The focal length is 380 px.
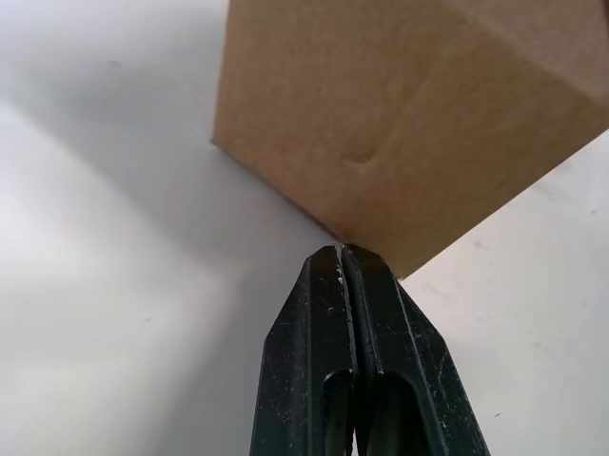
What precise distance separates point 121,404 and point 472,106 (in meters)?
0.08

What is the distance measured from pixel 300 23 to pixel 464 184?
42mm

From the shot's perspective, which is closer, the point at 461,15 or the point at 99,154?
the point at 461,15

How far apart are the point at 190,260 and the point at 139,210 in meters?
0.02

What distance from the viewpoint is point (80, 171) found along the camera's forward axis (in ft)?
0.31

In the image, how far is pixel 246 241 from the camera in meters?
0.10

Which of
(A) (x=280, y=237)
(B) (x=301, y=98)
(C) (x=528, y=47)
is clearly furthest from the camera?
(A) (x=280, y=237)

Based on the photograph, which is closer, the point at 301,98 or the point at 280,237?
the point at 301,98

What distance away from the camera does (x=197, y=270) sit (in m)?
0.09

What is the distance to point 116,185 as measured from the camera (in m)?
0.10

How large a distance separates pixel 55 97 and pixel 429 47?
9.9 cm

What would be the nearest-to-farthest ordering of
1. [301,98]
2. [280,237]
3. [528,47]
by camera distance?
[528,47] → [301,98] → [280,237]

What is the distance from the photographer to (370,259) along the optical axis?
7.8cm

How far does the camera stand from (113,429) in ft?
0.23

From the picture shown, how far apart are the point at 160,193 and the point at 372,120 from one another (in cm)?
5.9

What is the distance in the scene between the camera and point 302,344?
0.06m

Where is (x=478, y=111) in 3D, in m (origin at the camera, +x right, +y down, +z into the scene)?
(0.028, -0.019, 0.060)

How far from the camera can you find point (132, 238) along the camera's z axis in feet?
0.29

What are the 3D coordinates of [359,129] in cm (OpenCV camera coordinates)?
(1.0, -1.9, 7.2)

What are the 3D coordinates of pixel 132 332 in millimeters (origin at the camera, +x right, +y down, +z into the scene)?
(-37, 23, 80)

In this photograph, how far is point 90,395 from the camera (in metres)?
0.07
